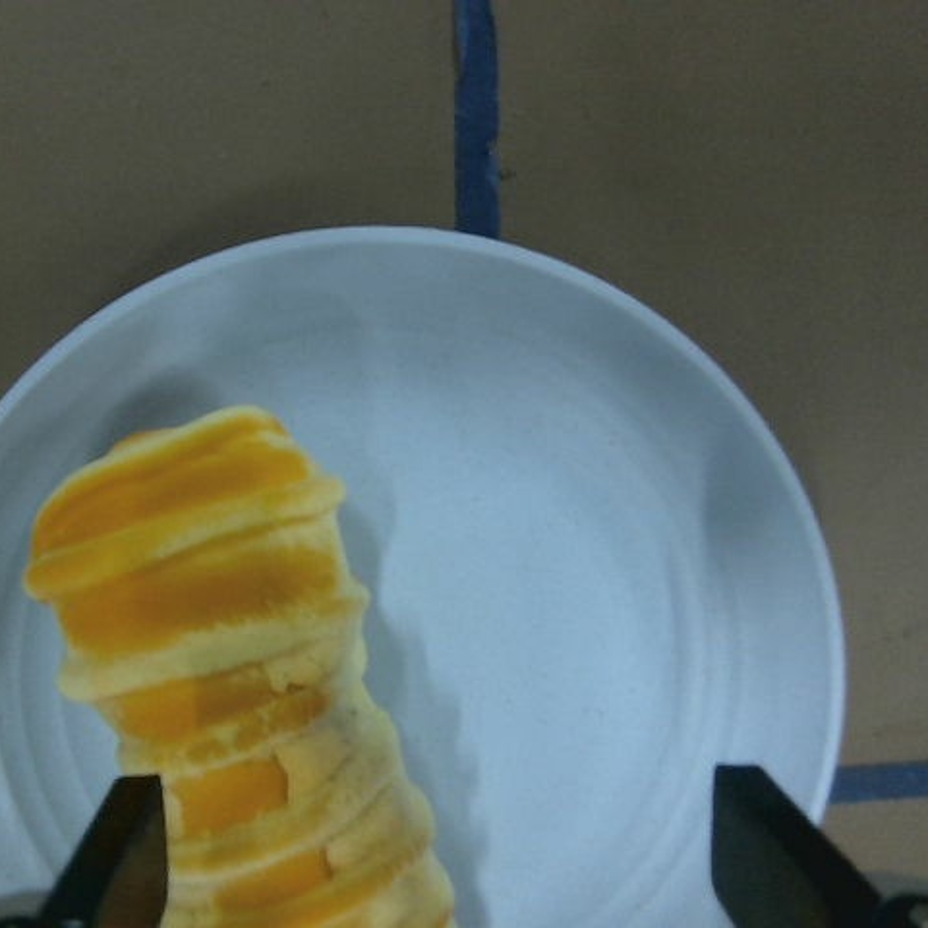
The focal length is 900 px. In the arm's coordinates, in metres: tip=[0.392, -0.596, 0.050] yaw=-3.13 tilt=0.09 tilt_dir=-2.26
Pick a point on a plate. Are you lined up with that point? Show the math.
Plate: pixel (582, 536)
Going straight down, the gripper lands at: (403, 697)
Error right in the image ≈ 0.043 m
Error up in the image ≈ 0.037 m
Image right, in the arm's axes = (cos(yaw), sin(yaw)) = (cos(-3.13), sin(-3.13)) = (-1.000, -0.012)
Image up, in the arm's axes = (-sin(yaw), cos(yaw)) = (0.012, -1.000)
Move = error right * image right + error up * image up = 0.043 * (-1.000, -0.012) + 0.037 * (0.012, -1.000) = (-0.043, -0.038) m
New position = tip + move = (0.392, -0.596) + (-0.043, -0.038) = (0.349, -0.634) m
Distance to move = sqrt((-0.043)^2 + (-0.038)^2) = 0.057 m
Lined up (within 0.02 m)? 0.057 >= 0.02, so no
